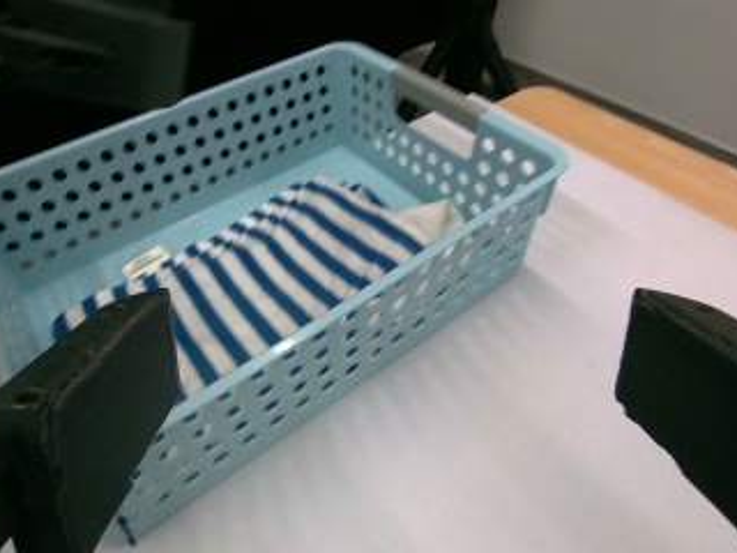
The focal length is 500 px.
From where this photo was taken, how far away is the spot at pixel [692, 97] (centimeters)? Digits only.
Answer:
126.2
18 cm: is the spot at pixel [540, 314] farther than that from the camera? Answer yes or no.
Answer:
Yes.
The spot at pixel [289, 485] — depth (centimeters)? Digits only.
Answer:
23.6
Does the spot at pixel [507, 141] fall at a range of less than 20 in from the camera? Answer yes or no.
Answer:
Yes.
